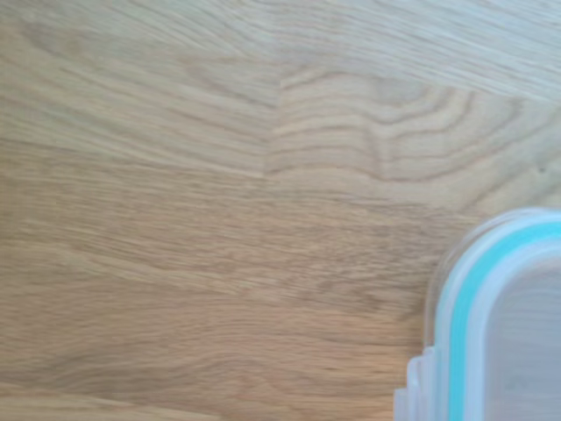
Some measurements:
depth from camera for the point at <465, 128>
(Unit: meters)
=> around 0.226 meters
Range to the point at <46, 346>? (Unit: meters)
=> around 0.220 meters
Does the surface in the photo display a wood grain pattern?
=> Yes, the surface displays a wood grain pattern.
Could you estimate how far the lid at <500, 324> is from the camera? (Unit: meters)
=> around 0.221 meters
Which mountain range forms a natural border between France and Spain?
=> The Pyrenees.
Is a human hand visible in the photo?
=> No, a human hand is not visible in the photo.
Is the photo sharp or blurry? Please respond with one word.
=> Blurry.
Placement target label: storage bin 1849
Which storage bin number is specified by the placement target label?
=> The label specifies storage bin number 1849.
